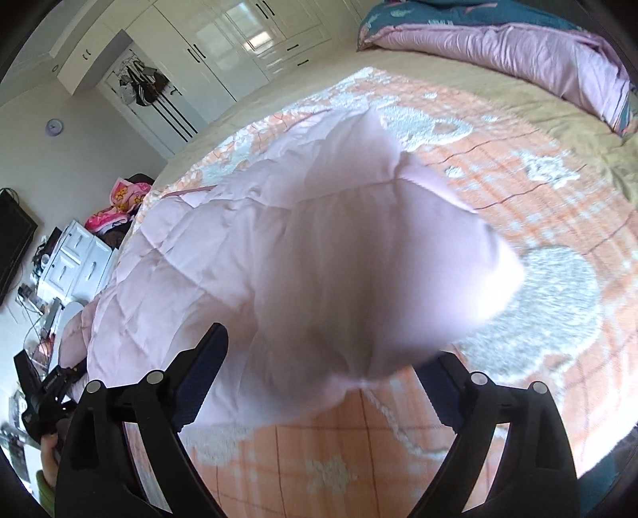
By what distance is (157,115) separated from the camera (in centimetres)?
228.6

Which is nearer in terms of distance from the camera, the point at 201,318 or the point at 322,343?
the point at 322,343

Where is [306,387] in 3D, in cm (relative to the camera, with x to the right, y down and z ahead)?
(-0.5, 5.8, 10.2)

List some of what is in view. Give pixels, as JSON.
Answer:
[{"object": "green sleeve", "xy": [47, 493]}]

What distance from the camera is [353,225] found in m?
0.115

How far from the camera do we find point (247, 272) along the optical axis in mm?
148

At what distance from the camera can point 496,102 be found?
242 mm

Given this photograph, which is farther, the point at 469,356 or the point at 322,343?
the point at 469,356

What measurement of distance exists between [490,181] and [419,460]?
0.238 meters

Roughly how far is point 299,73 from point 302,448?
1465mm

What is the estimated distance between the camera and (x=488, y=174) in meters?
0.187

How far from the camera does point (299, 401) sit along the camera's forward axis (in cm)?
10.2

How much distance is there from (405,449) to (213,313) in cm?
15.1

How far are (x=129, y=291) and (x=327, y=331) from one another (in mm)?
214

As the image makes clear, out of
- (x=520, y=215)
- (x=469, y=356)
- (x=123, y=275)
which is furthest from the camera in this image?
(x=123, y=275)

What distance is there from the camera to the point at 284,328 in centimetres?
11.6

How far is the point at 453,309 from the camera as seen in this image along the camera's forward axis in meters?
0.078

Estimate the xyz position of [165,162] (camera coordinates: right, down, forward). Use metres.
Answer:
(-2.179, -1.432, 2.816)
